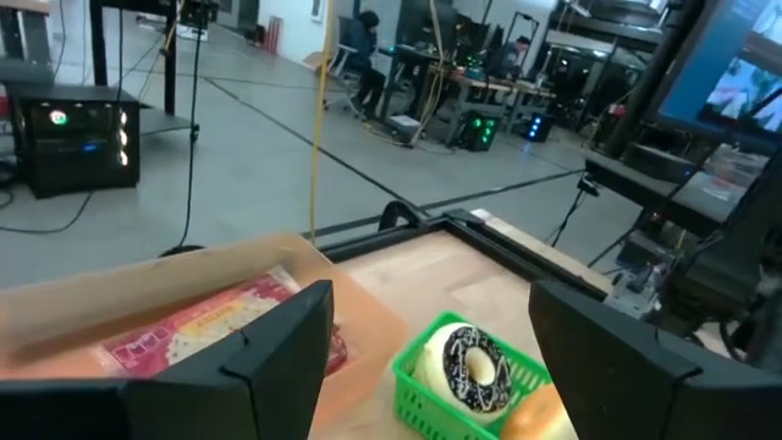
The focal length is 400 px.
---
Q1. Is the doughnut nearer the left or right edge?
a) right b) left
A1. a) right

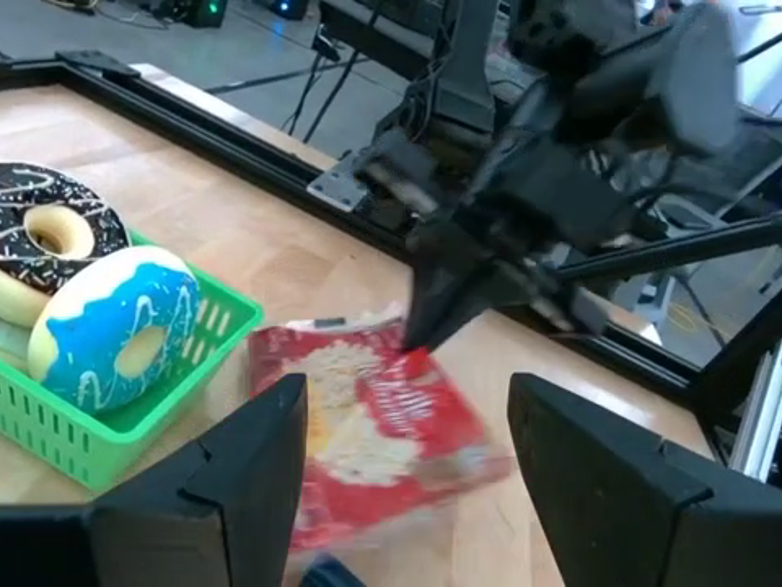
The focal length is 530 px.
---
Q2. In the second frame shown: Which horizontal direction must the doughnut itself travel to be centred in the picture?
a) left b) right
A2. b) right

